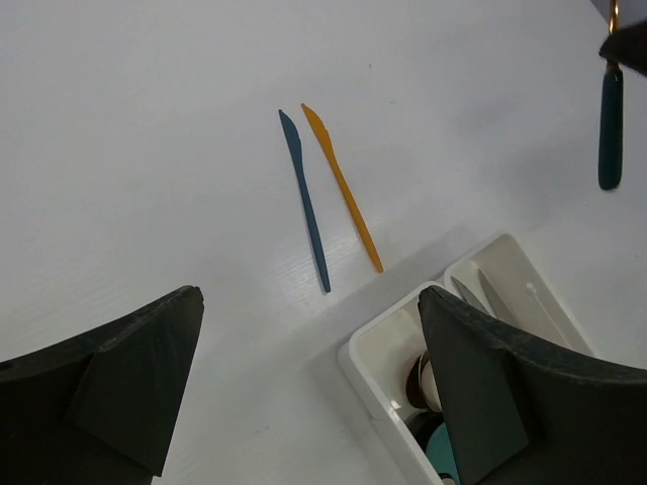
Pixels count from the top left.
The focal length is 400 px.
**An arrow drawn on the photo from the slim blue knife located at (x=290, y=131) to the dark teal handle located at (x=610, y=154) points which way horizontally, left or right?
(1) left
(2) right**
2

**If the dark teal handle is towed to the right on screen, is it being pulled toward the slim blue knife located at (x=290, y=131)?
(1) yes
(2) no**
2

